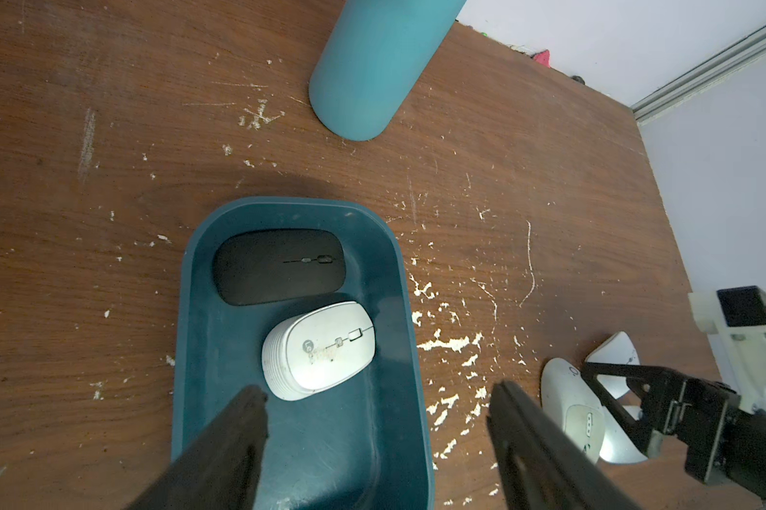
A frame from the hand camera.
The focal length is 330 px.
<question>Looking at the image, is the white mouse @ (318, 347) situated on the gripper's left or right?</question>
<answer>Left, as far as I can tell.</answer>
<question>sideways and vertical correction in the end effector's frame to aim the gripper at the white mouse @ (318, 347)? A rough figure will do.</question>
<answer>Move 2 in to the left and 4 in down.</answer>
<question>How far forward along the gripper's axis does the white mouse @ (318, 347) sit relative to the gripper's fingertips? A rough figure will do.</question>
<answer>Close to 5 in.</answer>
